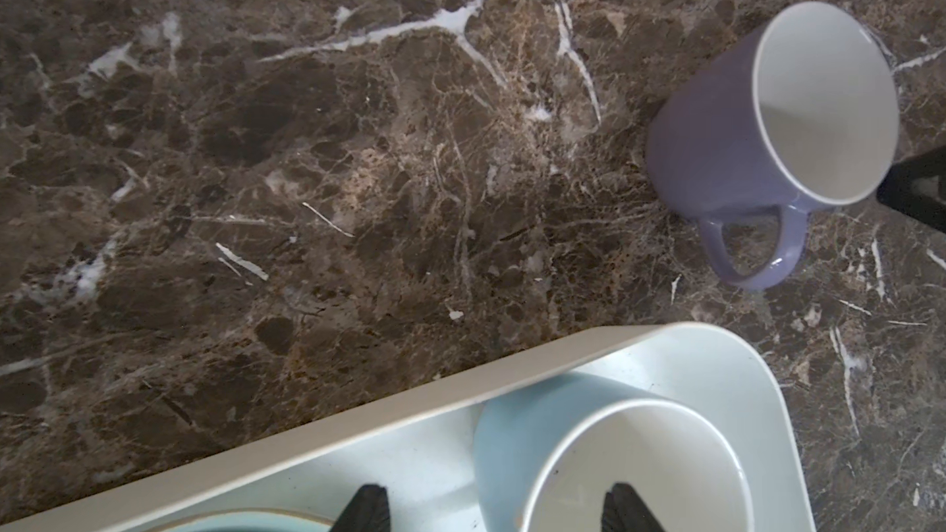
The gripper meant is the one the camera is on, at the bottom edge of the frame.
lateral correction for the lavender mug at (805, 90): right
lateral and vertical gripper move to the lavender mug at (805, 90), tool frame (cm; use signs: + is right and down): 16.7, -5.8
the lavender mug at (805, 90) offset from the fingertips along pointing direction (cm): 18.2
